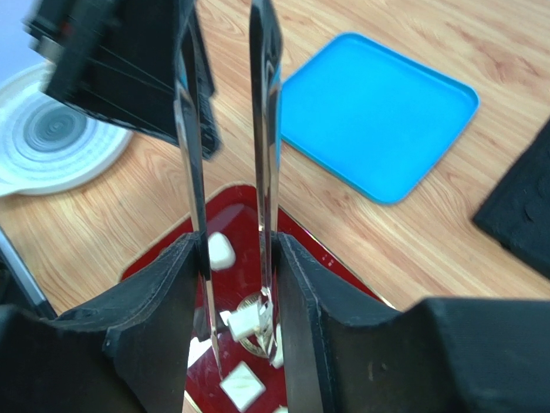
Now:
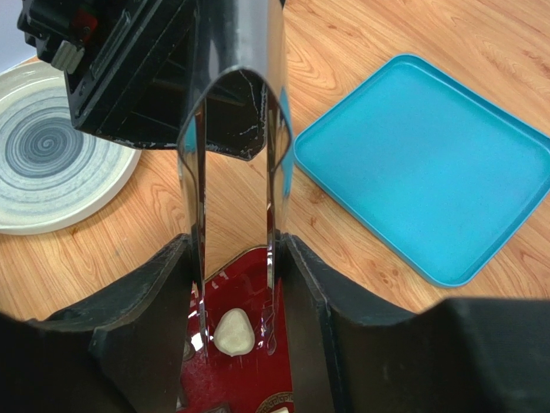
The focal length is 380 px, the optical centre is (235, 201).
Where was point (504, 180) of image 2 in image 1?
[432, 121]
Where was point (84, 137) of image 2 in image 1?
[87, 118]
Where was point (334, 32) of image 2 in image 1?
[289, 22]
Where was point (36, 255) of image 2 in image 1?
[54, 211]
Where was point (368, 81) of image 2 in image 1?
[318, 56]
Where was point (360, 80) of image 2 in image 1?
[310, 56]
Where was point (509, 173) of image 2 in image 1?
[436, 115]
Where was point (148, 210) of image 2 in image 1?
[143, 169]
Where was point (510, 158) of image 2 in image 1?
[437, 104]
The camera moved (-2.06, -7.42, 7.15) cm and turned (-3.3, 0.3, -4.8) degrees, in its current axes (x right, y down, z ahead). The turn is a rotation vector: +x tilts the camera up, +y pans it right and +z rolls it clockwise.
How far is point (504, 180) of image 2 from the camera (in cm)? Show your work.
Same point in image 1: (432, 121)
Lens distortion: small
With the camera's turn undone = (432, 121) rotated by (3.3, -0.3, 4.8) degrees = (439, 115)
Parallax in x = 439 − 504 = -65 px
Pixels from centre = 439 − 235 = 204 px
Depth = (focal length × move right − pixels from centre × move ahead) ÷ parallax = (380 × (-2.06) − 204 × 7.15) ÷ (-65) = (-782.8 − 1458.6) ÷ (-65) = -2241.4 ÷ (-65) = 34.5 cm
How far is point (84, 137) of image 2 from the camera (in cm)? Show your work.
Same point in image 1: (87, 118)
Lens distortion: small
With the camera's turn undone = (87, 118) rotated by (3.3, -0.3, 4.8) degrees = (91, 82)
Parallax in y = 82 − 137 = -55 px
Pixels from centre = 82 − 201 = -119 px
Depth = (focal length × move down − pixels from centre × move ahead) ÷ parallax = (380 × (-7.42) − (-119) × 7.15) ÷ (-55) = (-2819.6 − (-850.85)) ÷ (-55) = -1968.75 ÷ (-55) = 35.8 cm
